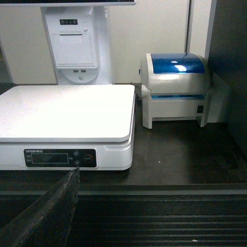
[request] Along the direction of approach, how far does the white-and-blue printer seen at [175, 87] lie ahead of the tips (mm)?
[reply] It's 400mm.
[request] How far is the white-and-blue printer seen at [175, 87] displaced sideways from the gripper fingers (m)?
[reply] Just about 0.062m right.
